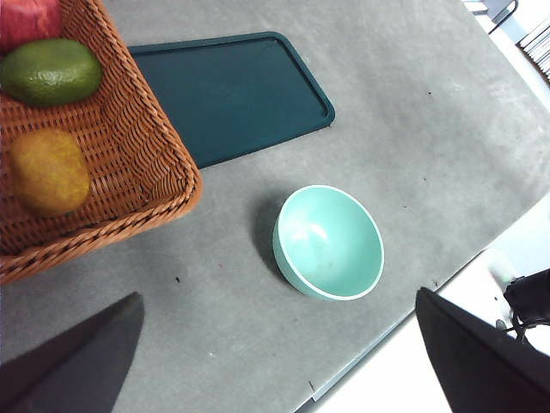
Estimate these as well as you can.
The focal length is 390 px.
| green fruit (x, y) | column 52, row 71 |
| measured depth of pixel column 533, row 296 | 49.7 centimeters. |
| the dark green flat plate at column 231, row 95 depth value | 48.0 centimeters. |
| sensor-to-pixel column 45, row 309 distance | 30.2 centimeters. |
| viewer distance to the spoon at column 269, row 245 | Not in view. |
